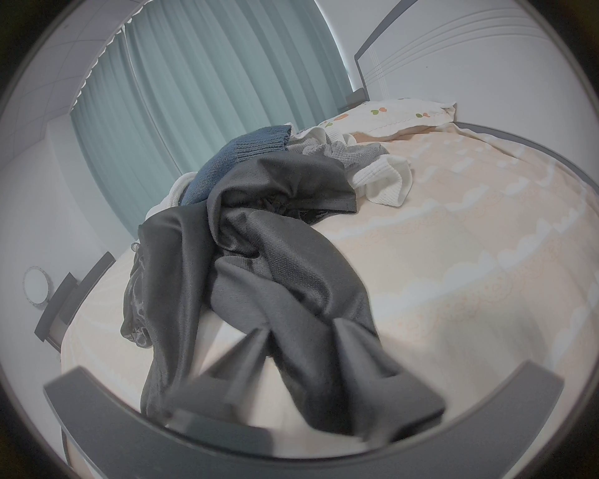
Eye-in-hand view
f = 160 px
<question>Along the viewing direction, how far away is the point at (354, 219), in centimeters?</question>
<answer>Approx. 16.0 cm.</answer>
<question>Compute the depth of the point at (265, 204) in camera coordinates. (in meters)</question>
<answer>Approx. 0.144 m.</answer>
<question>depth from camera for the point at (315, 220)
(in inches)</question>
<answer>Approx. 7.1 in.</answer>
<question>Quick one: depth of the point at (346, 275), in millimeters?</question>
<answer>Approx. 109 mm.</answer>
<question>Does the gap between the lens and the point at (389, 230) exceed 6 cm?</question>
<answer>Yes.</answer>
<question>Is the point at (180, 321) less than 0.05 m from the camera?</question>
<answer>No.</answer>
